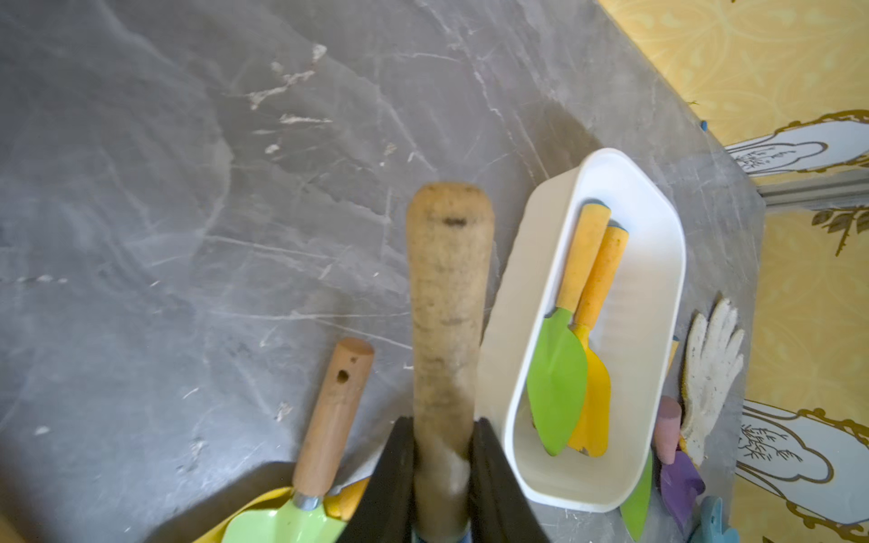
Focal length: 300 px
**From the camera's view, which way should the wooden handle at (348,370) not be slid if it is meant to get closer to the yellow shovel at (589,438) sideways: left or right?
a) right
b) left**
b)

**With a single light equally far from each, which of the white storage box at (571,479) or the wooden handle would shade a bigger patch of the surface behind it?
a) the white storage box
b) the wooden handle**
a)

**If your backpack had only a little room left, which would be harder to squeeze in: the wooden handle or the white storage box at (571,479)?
a) the white storage box
b) the wooden handle**
a)

**An arrow in the image starts at the yellow shovel and ends at the wooden handle. Ignoring vertical movement, which way does it point, left or right?
a) right
b) left**
b)

**Would the NumPy slice img[:, img.shape[1] // 2:] include the white storage box at (571,479)?
a) no
b) yes**
b)

**If this photo were cut into a left photo and a right photo, which one, left or right, would the white storage box at (571,479) mostly fit into?
a) left
b) right**
b)

